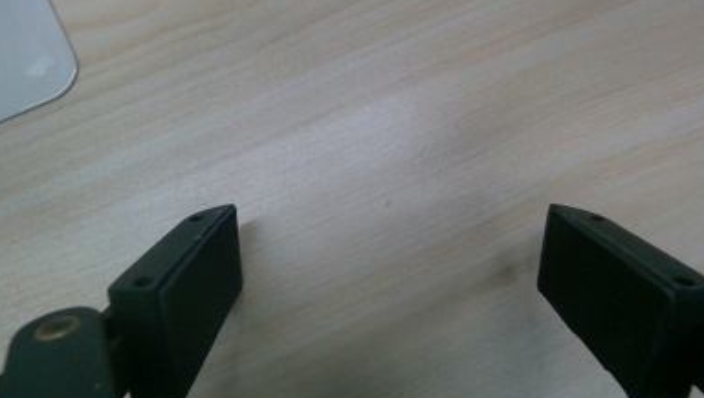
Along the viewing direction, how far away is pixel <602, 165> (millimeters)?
roughly 117 mm
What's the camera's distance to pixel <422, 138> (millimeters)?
roughly 115 mm
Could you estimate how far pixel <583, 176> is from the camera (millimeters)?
roughly 116 mm
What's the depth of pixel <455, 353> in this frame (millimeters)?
roughly 104 mm
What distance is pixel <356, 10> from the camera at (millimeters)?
roughly 121 mm
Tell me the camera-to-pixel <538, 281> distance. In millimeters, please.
roughly 107 mm
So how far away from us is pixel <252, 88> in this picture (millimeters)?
roughly 113 mm
